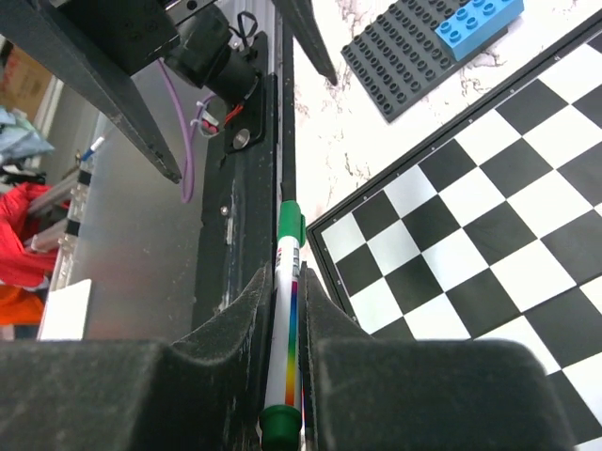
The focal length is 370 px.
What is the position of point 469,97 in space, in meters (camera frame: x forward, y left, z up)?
(0.327, -0.148, 0.116)

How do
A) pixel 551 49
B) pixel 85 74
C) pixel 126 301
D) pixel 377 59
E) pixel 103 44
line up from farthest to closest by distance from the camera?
pixel 126 301, pixel 377 59, pixel 551 49, pixel 103 44, pixel 85 74

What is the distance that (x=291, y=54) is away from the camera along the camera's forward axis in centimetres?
50.8

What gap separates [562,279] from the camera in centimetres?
22.8

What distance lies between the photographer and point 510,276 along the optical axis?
245 mm

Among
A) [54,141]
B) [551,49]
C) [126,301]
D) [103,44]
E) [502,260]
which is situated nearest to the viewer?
[103,44]

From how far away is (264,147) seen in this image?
1.562ft

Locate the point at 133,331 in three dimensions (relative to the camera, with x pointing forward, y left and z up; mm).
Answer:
(519, 241, -147)

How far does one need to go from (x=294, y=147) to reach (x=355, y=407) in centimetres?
42.7

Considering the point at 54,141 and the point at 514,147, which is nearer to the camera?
the point at 514,147

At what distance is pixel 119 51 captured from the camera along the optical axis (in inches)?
7.70

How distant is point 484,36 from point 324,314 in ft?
1.083

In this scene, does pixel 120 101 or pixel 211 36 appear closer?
pixel 120 101

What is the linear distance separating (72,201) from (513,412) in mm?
920

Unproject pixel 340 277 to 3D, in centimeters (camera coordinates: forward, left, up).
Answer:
(32.5, -3.3, -4.4)

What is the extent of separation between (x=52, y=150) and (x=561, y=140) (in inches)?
91.38

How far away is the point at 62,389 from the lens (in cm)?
3.5

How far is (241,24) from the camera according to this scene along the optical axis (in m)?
0.604

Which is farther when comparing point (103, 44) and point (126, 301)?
point (126, 301)

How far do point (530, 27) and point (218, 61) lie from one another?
0.341 metres

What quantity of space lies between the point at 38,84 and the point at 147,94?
5.858 ft

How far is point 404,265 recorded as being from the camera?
0.292 m

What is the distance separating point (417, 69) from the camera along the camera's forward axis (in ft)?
1.175
